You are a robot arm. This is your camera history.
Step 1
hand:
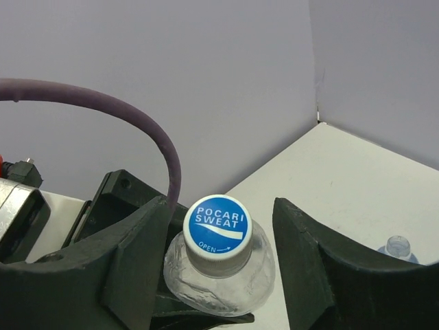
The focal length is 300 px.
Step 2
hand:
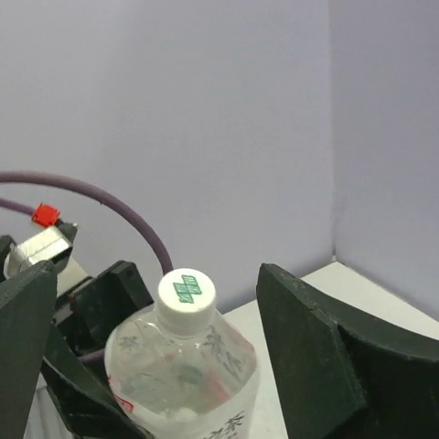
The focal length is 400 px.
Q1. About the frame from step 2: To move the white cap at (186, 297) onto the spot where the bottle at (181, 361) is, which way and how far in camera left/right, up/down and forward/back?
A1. Left 0.1 inches / down 1.4 inches / forward 0.4 inches

